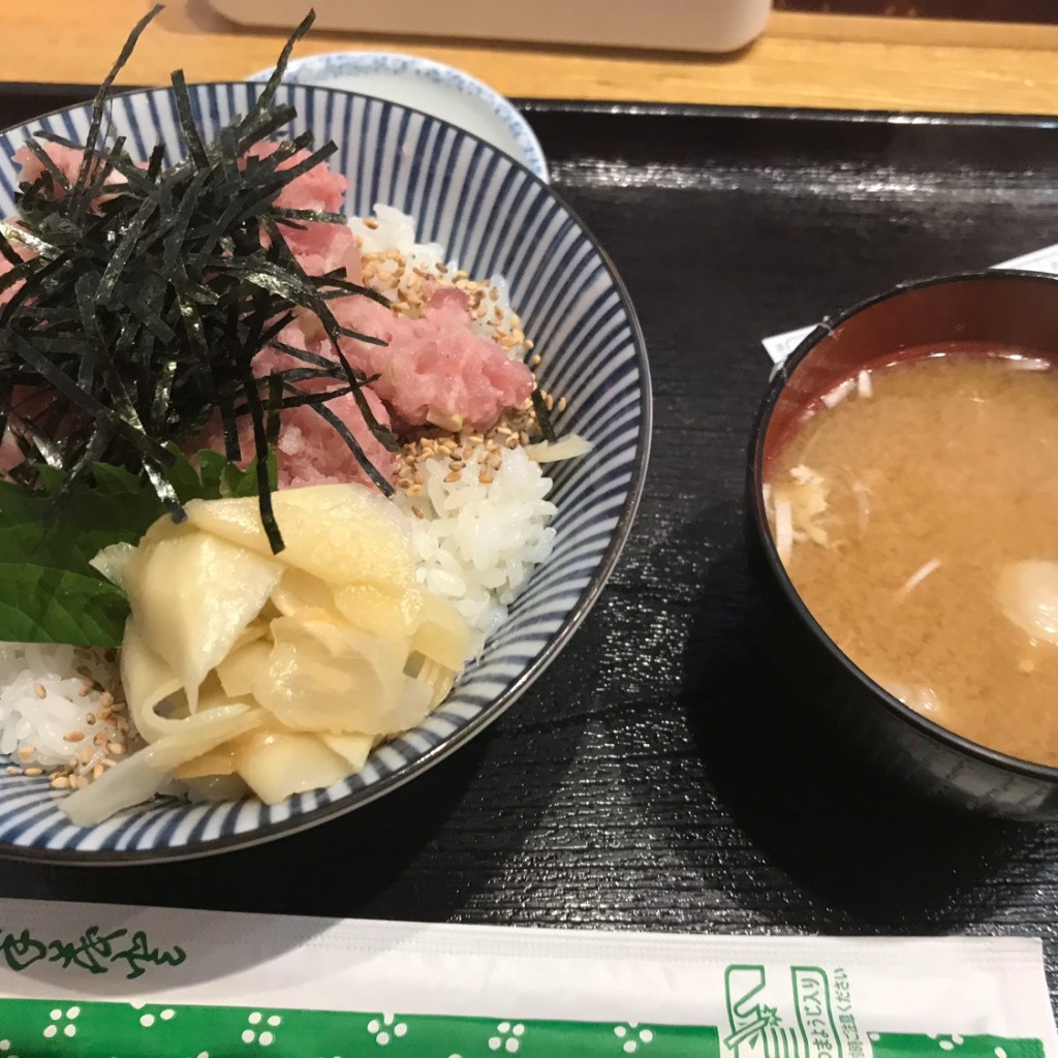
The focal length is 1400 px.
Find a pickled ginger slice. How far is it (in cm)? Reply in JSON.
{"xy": [157, 764], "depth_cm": 29.8}
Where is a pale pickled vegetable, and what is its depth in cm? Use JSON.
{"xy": [276, 645], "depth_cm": 30.4}
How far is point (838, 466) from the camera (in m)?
0.344
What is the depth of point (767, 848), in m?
0.346
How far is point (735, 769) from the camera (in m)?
0.356
